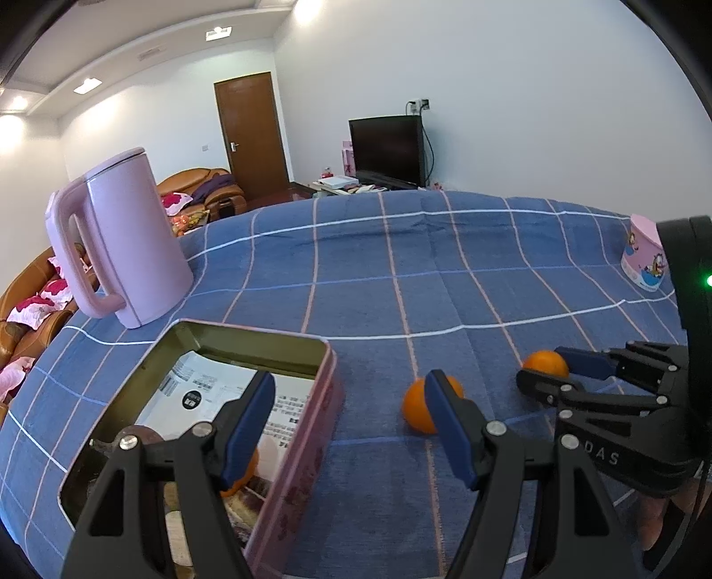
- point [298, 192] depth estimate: 3.82m
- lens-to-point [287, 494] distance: 0.10m
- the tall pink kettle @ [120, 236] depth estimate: 0.23m
